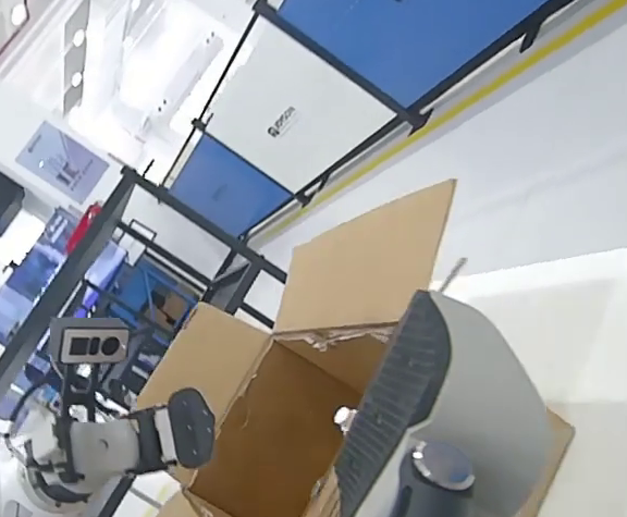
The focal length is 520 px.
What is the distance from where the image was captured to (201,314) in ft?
2.373

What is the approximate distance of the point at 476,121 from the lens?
105.40 inches

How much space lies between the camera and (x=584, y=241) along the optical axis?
1606 millimetres

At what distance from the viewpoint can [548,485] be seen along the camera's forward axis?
44.6 cm

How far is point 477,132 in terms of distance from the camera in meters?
2.601

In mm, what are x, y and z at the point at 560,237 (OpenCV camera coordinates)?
(666, -52, 1686)

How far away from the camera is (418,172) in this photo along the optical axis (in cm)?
286.4

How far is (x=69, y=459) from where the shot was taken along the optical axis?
35.3 centimetres

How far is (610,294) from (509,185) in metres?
1.659

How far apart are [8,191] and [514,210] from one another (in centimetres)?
342.2

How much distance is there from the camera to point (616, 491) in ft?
1.331

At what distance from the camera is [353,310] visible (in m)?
0.498

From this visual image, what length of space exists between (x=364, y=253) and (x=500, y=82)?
249.0 cm

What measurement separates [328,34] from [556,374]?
2936mm

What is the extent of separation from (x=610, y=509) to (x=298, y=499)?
1.222 feet

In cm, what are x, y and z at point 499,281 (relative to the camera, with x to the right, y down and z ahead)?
(19.6, 2.8, 65.2)

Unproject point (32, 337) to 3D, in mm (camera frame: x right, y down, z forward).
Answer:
(-562, 168, 967)

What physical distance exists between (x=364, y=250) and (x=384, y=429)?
427 mm
